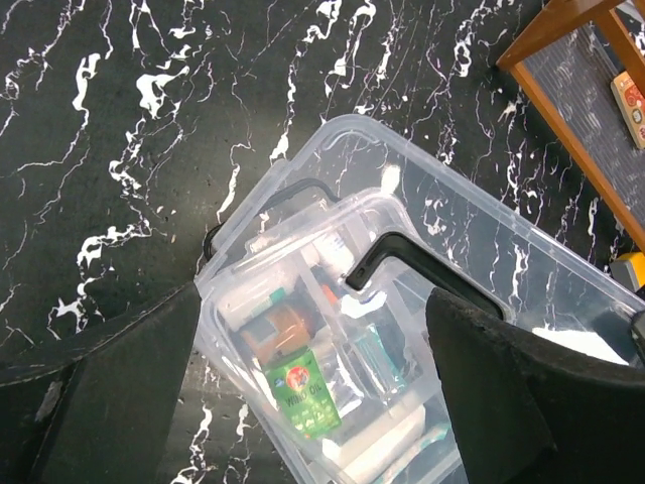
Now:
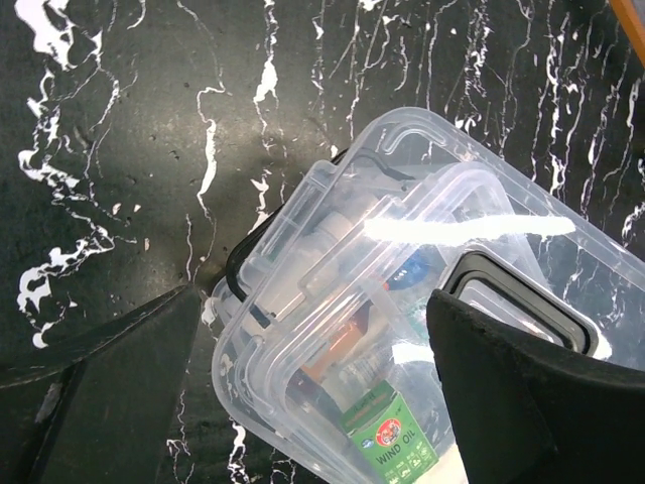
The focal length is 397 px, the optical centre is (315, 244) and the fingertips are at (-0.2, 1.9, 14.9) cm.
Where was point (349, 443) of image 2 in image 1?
[266, 379]
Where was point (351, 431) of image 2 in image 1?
[269, 370]
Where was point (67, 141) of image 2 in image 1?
[141, 160]
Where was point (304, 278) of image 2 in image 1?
[251, 241]
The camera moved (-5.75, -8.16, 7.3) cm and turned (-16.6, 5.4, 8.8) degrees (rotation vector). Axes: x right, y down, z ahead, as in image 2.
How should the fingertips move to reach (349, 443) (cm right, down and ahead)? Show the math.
Same point in image 1: (266, 379)
Lens distortion: small
Corrected for the turn = (266, 379) rotated by (16.6, -5.4, -8.8) degrees = (243, 269)
Parallax in y = 269 − 443 = -174 px
Pixels from centre = 269 − 244 = 25 px
Depth = (focal length × move down − pixels from centre × move ahead) / parallax = (397 × (-8.16) − 25 × 7.3) / (-174) = (-3239.52 − 182.5) / (-174) = -3422.02 / (-174) = 19.7 cm
Right of the camera = (x − centre x) × depth / focal length = (349 − 315) × 19.7 / 397 = 1.7 cm
Down from the camera = (y − centre y) × depth / focal length = (443 − 244) × 19.7 / 397 = 9.9 cm
Offset = (right, down, depth) − fingertips = (1.7, 9.9, 19.7) − (-0.2, 1.9, 14.9) = (1.9, 8.0, 4.8) cm
Would closing now pinch that exact spot? no
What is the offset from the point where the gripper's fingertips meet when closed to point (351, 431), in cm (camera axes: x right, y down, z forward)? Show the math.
Same point in image 1: (269, 370)
Lens distortion: small
Corrected for the turn = (269, 370) rotated by (16.6, -5.4, -8.8) degrees = (244, 260)
Parallax in y = 260 − 431 = -171 px
Pixels from centre = 260 − 244 = 16 px
Depth = (focal length × move down − pixels from centre × move ahead) / parallax = (397 × (-8.16) − 16 × 7.3) / (-171) = (-3239.52 − 116.8) / (-171) = -3356.32 / (-171) = 19.6 cm
Right of the camera = (x − centre x) × depth / focal length = (351 − 315) × 19.6 / 397 = 1.8 cm
Down from the camera = (y − centre y) × depth / focal length = (431 − 244) × 19.6 / 397 = 9.2 cm
Offset = (right, down, depth) − fingertips = (1.8, 9.2, 19.6) − (-0.2, 1.9, 14.9) = (2.0, 7.3, 4.7) cm
Would closing now pinch that exact spot? no
